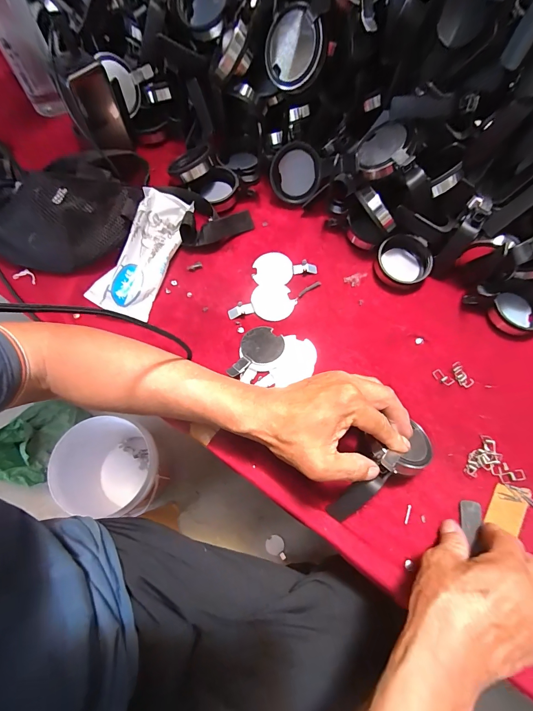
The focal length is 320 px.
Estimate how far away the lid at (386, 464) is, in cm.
32.7
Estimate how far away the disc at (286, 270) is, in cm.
43.9
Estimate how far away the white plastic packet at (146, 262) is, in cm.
43.0
